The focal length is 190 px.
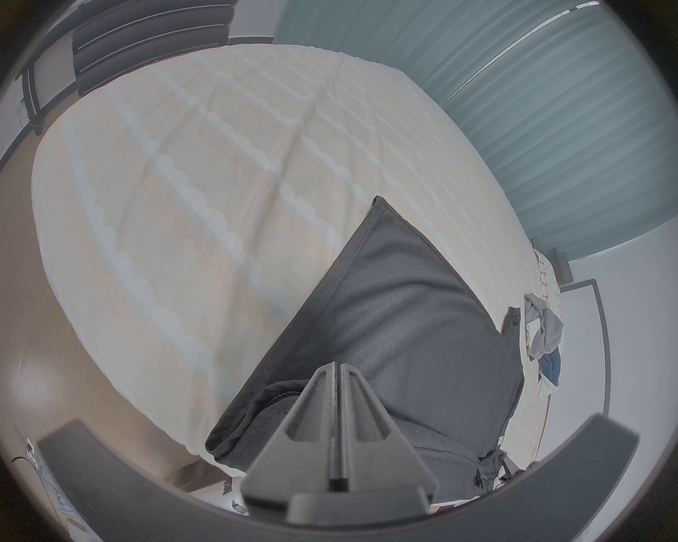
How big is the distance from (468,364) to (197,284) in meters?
0.34

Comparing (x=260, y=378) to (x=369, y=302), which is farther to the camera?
(x=369, y=302)

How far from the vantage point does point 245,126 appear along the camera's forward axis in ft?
0.54

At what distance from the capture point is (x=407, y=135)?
0.35 m

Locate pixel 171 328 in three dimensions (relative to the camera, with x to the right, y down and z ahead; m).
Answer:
(-0.115, 0.039, 0.099)

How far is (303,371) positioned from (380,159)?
0.29 metres

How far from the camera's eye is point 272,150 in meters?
0.17

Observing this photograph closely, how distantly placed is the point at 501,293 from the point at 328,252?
0.46m

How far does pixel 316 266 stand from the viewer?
0.17 meters

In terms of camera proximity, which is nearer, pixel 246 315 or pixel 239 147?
pixel 246 315

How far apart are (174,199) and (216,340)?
0.12 metres

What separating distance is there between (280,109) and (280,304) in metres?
0.25

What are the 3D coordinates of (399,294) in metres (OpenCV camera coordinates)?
(0.065, 0.025, 0.196)

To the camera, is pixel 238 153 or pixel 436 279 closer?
pixel 238 153

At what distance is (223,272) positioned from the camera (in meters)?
0.13

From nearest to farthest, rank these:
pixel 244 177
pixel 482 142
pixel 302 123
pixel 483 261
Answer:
1. pixel 244 177
2. pixel 302 123
3. pixel 483 261
4. pixel 482 142

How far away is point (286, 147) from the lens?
18.0 cm

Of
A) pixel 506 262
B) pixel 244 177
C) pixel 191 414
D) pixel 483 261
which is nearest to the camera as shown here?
pixel 191 414

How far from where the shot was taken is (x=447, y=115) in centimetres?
76.0

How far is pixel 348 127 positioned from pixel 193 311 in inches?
12.34

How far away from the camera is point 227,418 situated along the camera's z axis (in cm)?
9.8

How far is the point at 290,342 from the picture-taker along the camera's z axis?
13.5cm

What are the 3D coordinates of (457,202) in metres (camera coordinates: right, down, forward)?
(0.261, -0.151, 0.361)
